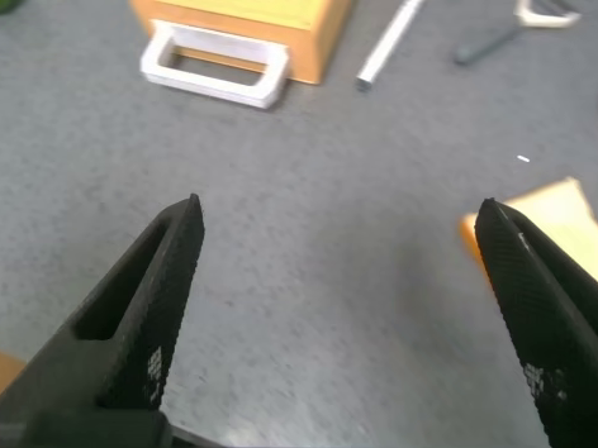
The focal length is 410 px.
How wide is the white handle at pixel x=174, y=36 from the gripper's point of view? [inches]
Maybe 2.5 inches.

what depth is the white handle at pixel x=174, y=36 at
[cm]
The white handle at pixel x=174, y=36 sits about 43.1 centimetres away.

